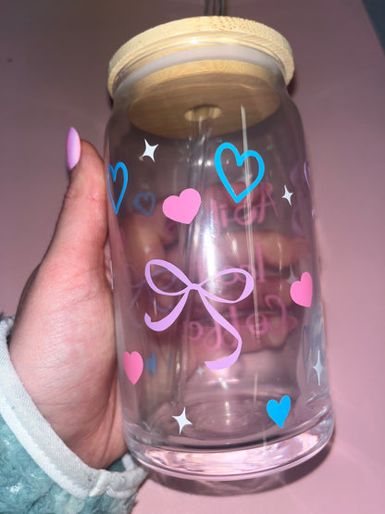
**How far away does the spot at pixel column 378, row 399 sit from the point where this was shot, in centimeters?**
33.5 centimeters

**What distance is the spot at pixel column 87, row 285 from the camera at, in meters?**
0.317 meters

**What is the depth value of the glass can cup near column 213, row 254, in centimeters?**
26.9 centimeters

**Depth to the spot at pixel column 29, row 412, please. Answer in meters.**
0.293 meters

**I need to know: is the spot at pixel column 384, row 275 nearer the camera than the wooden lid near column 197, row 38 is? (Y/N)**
N

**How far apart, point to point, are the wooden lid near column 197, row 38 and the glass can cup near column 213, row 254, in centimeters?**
7.2 centimeters

